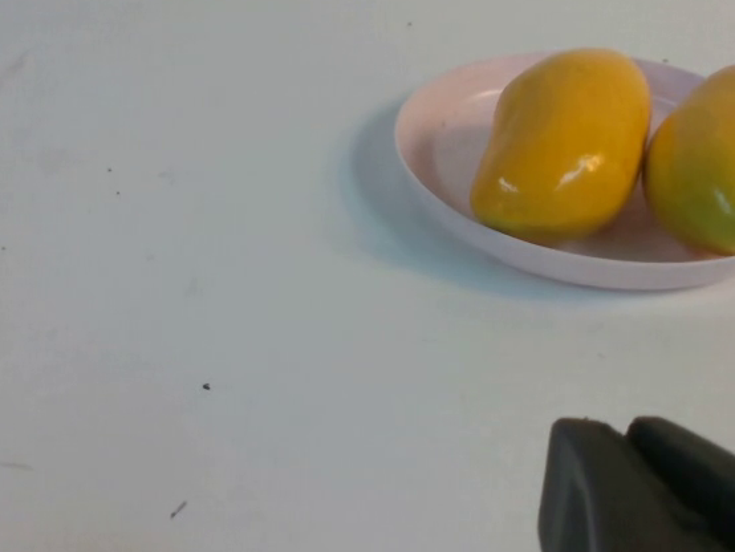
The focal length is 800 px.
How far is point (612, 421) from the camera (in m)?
0.27
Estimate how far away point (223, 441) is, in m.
0.27
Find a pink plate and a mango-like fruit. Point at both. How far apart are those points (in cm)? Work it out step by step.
Pink plate: at (445, 120), depth ≈ 41.1 cm
Mango-like fruit: at (559, 166), depth ≈ 30.7 cm
Gap across the image ≈ 4.9 cm
Depth gap = 41.1 − 30.7 = 10.4 cm
Straight-line distance = √(gap across the image² + depth gap²) = √(4.9² + 10.4²) = 11.5 cm
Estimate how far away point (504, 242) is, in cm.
31.5
